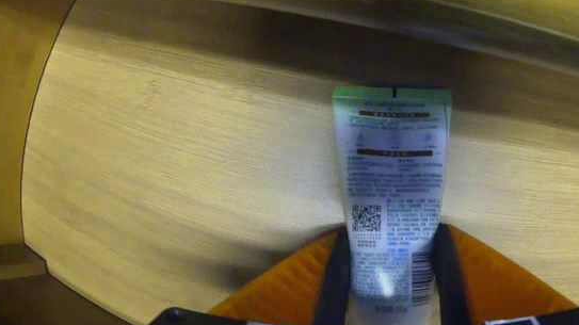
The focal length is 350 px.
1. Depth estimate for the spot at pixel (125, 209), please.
The camera is 19.4 cm from the spot at pixel (125, 209).
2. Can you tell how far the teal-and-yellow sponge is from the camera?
I'd need a view that shows the teal-and-yellow sponge, and this one doesn't.
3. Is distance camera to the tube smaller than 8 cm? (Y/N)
N
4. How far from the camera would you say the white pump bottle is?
I can't answer that: there isn't a white pump bottle in the photo.
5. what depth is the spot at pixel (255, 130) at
It's about 17.1 cm away.
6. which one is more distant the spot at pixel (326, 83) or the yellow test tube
I'd need a view that shows the yellow test tube, and this one doesn't.
